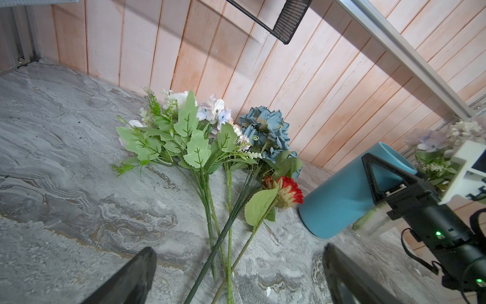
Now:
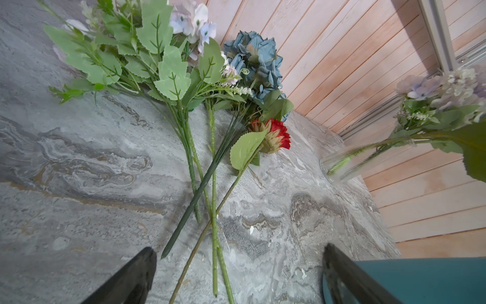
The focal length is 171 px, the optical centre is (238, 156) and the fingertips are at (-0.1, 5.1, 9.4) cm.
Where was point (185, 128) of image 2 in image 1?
[205, 189]
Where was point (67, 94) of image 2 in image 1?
[123, 170]
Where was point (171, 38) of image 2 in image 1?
[197, 124]
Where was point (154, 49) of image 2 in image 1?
[184, 134]
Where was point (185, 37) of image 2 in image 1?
[208, 121]
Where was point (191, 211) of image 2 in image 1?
[208, 267]
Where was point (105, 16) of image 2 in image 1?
[154, 116]
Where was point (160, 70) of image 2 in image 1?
[188, 147]
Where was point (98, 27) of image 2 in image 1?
[149, 122]
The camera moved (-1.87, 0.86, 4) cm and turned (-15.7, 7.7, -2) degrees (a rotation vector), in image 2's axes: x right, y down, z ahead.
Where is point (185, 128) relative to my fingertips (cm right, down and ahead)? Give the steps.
Match in image 1: (205, 189)
Lens distortion: small, but non-square pixels can throw off triangulation
Depth by eye: about 23.8 cm
Right of the camera: about -7.4 cm
Down from the camera: about -3.7 cm
From the fingertips = (right, down, depth) - fingertips = (-7.4, -3.7, 23.8) - (-0.1, 5.1, 9.4) = (-7.3, -8.8, 14.4) cm
Between the fingers? no
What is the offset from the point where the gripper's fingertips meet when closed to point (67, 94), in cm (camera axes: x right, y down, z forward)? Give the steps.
Match in image 1: (123, 170)
Lens distortion: small, but non-square pixels can throw off triangulation
Depth by eye: about 18.6 cm
Right of the camera: about -18.6 cm
Down from the camera: about -6.4 cm
From the fingertips = (right, down, depth) - fingertips = (-18.6, -6.4, 18.6) - (-0.1, 5.1, 9.4) = (-18.5, -11.5, 9.2) cm
Between the fingers? no
